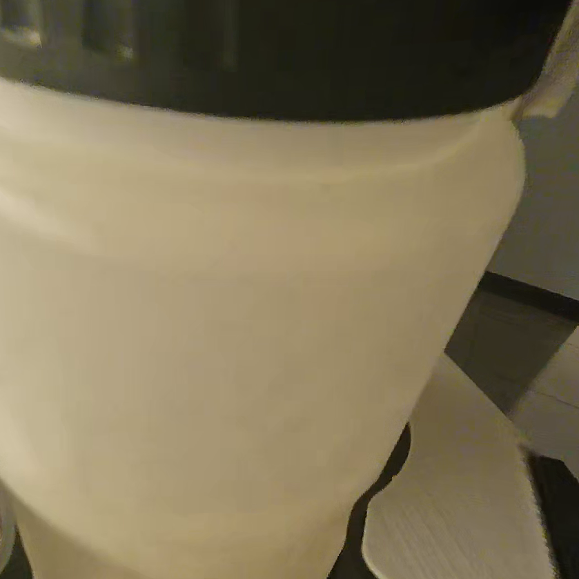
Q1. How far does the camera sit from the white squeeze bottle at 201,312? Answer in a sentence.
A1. As far as I can tell, the white squeeze bottle at 201,312 is 5.0 cm from the camera.

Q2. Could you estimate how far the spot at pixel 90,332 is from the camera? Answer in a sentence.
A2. The camera is separated from the spot at pixel 90,332 by 5.2 cm.

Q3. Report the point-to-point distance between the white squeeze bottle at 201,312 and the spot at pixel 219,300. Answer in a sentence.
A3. The direct distance between the white squeeze bottle at 201,312 and the spot at pixel 219,300 works out to 0.2 cm.

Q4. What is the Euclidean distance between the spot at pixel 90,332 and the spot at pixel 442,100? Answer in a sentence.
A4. The spot at pixel 90,332 and the spot at pixel 442,100 sit about 3.7 cm from each other.

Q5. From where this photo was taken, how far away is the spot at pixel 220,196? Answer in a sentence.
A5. From the viewpoint of this photo, the spot at pixel 220,196 is 4.7 cm away.

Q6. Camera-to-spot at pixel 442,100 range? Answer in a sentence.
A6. The camera is separated from the spot at pixel 442,100 by 5.0 cm.

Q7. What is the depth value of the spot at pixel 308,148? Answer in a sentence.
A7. The spot at pixel 308,148 is at a depth of 4.8 cm.

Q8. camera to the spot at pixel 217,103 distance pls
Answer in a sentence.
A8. From the viewpoint of this photo, the spot at pixel 217,103 is 4.4 cm away.

